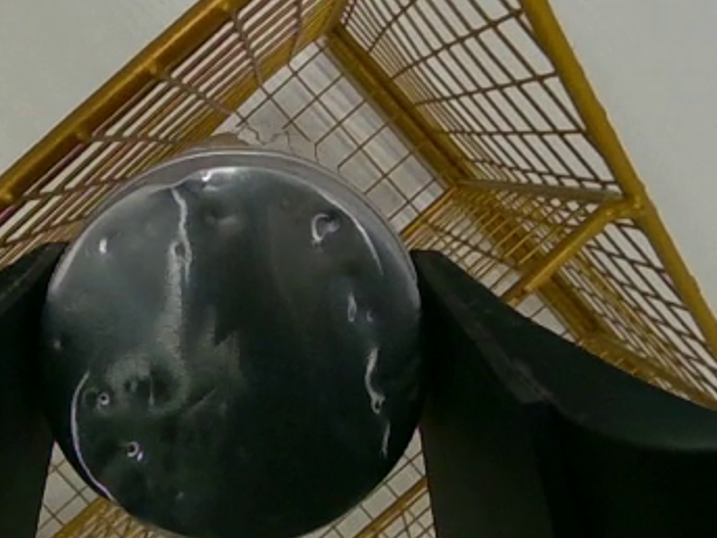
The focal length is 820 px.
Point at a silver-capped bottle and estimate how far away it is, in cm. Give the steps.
Location: (224, 282)
Edges: (42, 345), (422, 345)
Span in the image = 422 - 42 = 380 px
True span ≈ 5.4 cm
Distance from the camera = focal length * true span / span in the image = 820 * 5.4 / 380 = 11.7 cm
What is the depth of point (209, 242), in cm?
11.3
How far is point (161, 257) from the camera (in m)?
0.113
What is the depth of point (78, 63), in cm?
34.9
